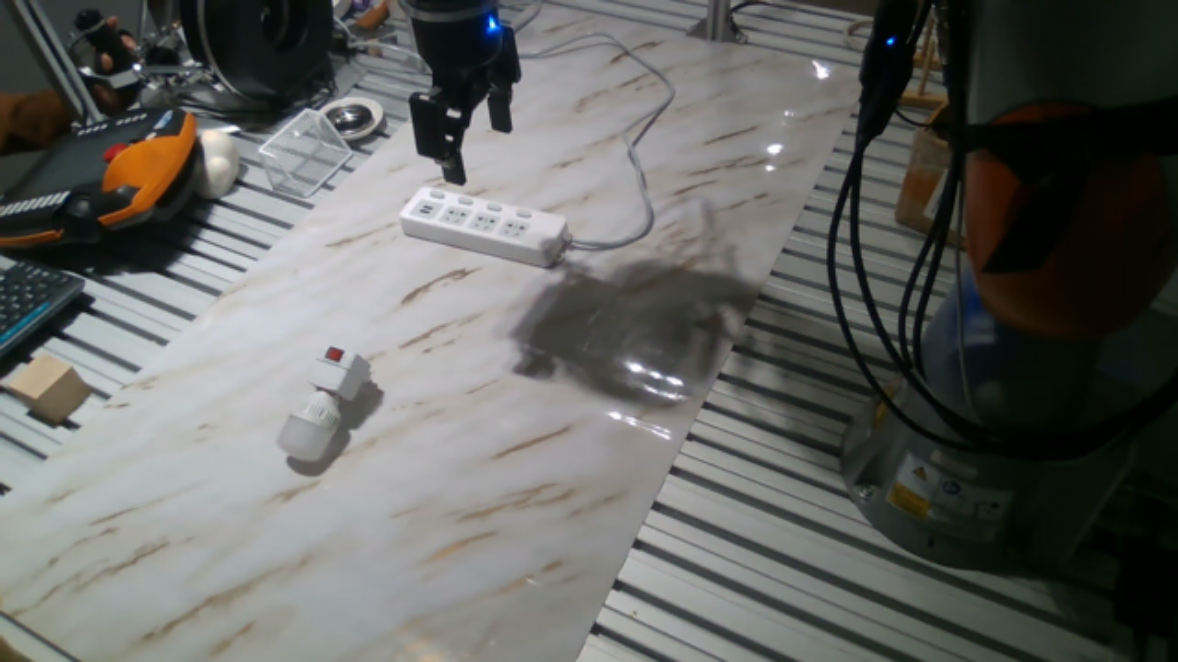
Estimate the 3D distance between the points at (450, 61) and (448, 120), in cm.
6.1
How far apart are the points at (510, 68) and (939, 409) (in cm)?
50.2
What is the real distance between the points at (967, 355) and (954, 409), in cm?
4.3
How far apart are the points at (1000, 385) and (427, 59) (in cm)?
54.2
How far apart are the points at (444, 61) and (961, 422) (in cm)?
52.1
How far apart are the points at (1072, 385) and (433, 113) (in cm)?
56.0
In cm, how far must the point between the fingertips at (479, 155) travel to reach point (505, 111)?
5.1
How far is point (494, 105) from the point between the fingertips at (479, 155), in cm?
5.3
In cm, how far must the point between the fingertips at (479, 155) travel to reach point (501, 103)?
5.6
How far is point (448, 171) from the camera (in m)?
0.798
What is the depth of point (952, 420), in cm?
67.3
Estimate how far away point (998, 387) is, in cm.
65.5
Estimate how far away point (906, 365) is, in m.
0.711
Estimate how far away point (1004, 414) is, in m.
0.653
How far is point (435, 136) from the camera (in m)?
0.748
